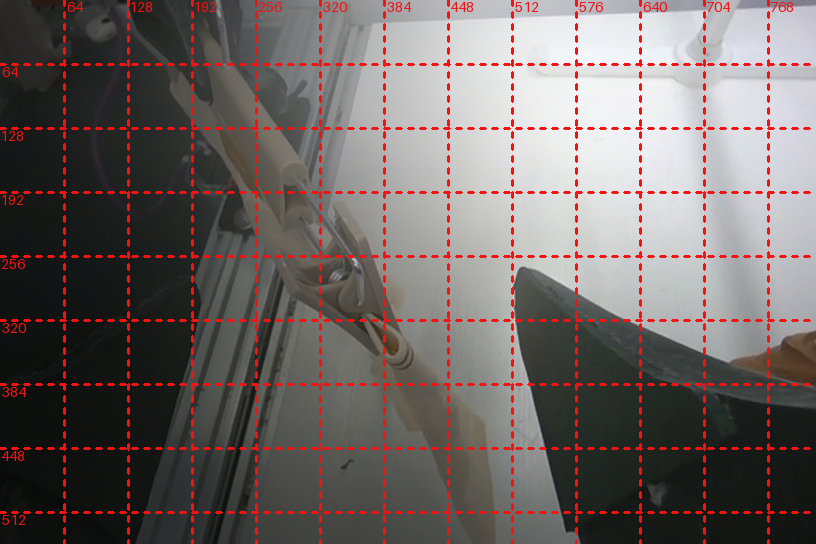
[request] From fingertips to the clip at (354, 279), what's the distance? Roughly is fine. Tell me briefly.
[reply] I estimate 1 cm.
